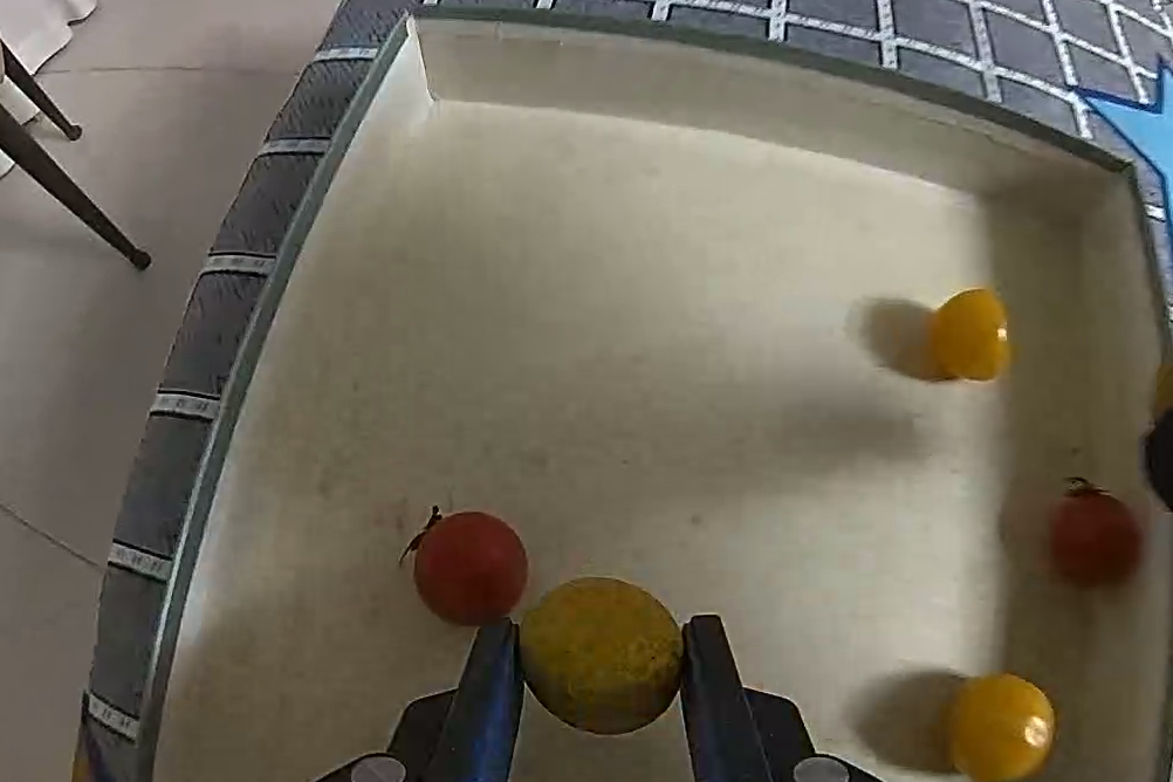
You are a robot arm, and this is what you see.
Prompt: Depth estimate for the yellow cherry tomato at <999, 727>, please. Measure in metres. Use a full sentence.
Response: The yellow cherry tomato at <999, 727> sits 0.120 metres from the camera.

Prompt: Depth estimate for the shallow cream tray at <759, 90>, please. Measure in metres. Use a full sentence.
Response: The shallow cream tray at <759, 90> sits 0.167 metres from the camera.

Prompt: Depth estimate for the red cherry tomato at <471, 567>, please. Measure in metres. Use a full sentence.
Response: The red cherry tomato at <471, 567> sits 0.130 metres from the camera.

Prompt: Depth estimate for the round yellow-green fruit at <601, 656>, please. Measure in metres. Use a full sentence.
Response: The round yellow-green fruit at <601, 656> sits 0.105 metres from the camera.

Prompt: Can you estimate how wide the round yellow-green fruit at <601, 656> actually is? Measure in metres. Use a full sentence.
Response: The width across the round yellow-green fruit at <601, 656> works out to 0.025 metres.

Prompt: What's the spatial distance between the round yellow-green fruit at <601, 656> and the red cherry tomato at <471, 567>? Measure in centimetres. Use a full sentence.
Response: Going straight from the round yellow-green fruit at <601, 656> to the red cherry tomato at <471, 567> covers 3.5 centimetres.

